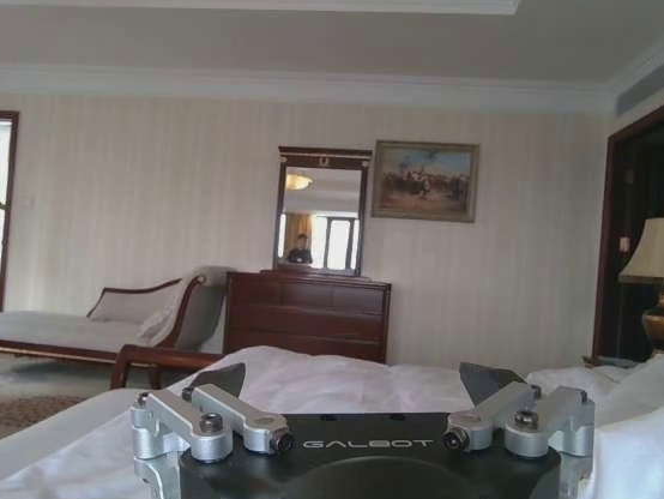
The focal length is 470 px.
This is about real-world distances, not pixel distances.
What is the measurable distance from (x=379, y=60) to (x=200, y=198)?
5.656ft

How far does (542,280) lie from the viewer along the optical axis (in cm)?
354.2

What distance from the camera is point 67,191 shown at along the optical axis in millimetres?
3888

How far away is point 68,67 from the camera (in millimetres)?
3920

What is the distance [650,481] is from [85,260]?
13.733ft

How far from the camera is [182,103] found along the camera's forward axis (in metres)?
3.848

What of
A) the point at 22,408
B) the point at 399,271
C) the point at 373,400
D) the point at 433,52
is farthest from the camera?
the point at 399,271

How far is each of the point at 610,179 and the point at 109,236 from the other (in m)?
3.856

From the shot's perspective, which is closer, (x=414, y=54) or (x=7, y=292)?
(x=414, y=54)

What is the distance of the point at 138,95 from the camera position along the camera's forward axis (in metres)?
3.882

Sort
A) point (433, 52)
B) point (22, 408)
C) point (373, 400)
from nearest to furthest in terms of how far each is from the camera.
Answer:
point (373, 400) → point (22, 408) → point (433, 52)

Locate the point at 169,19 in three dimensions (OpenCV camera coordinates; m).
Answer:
(-1.039, -1.467, 3.039)

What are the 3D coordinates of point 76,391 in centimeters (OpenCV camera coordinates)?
(-164.9, 91.6, 298.3)

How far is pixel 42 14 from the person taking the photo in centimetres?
309.7

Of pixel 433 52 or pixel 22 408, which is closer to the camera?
pixel 22 408

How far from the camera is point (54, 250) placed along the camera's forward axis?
12.695 ft

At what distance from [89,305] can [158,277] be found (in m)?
0.632

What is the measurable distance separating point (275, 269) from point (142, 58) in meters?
1.916

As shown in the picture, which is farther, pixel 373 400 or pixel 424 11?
pixel 424 11

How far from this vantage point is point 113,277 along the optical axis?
12.550ft

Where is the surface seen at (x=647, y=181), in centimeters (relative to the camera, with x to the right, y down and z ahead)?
(215.3, -46.1, 323.8)

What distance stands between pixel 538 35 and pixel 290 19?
60.05 inches

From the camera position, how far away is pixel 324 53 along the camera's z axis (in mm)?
3363
